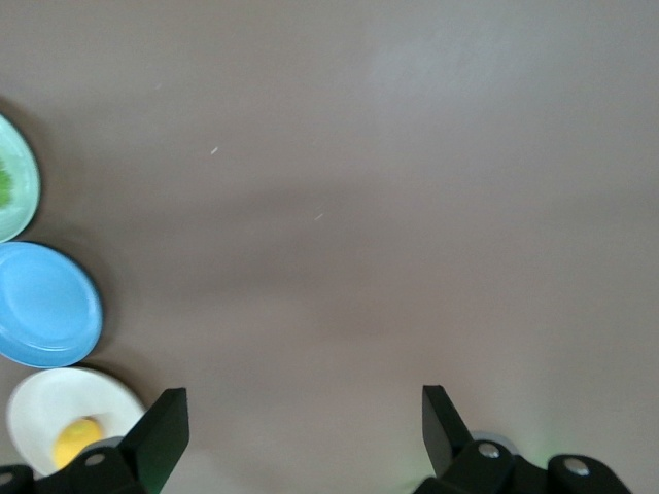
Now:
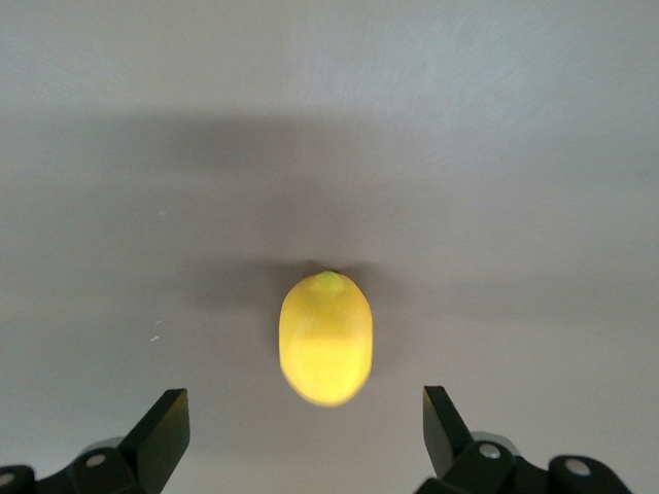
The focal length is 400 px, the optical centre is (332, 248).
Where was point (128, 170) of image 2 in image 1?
[302, 118]
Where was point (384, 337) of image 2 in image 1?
[451, 180]
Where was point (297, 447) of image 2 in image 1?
[414, 266]
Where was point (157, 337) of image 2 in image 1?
[326, 211]
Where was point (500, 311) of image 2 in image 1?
[513, 149]
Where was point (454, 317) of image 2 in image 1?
[488, 159]
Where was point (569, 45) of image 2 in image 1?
out of view
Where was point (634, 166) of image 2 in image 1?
[562, 49]
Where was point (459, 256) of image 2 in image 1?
[482, 122]
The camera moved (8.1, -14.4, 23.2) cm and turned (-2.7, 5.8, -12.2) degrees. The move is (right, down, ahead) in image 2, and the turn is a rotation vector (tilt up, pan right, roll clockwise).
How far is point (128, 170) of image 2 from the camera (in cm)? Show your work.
Match in image 1: (302, 118)
Lens distortion: small
Without the rotation = (302, 118) rotated by (2.7, -5.8, 12.2) degrees = (291, 88)
Parallax in x = 291 - 128 = 163 px
Pixels from centre = 291 - 332 = -41 px
Depth = (focal length * move right - pixels from centre * move ahead) / parallax = (400 * 8.1 - (-41) * 23.2) / 163 = (3240 - (-951.2)) / 163 = 4191.2 / 163 = 25.7 cm
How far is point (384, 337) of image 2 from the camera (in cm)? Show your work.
Match in image 1: (451, 180)
Lens distortion: small
Without the rotation = (451, 180) rotated by (2.7, -5.8, 12.2) degrees = (422, 185)
Parallax in y = 185 - 337 = -152 px
Pixels from centre = 185 - 248 = -63 px
Depth = (focal length * move down - pixels from centre * move ahead) / parallax = (400 * (-14.4) - (-63) * 23.2) / (-152) = (-5760 - (-1461.6)) / (-152) = -4298.4 / (-152) = 28.3 cm
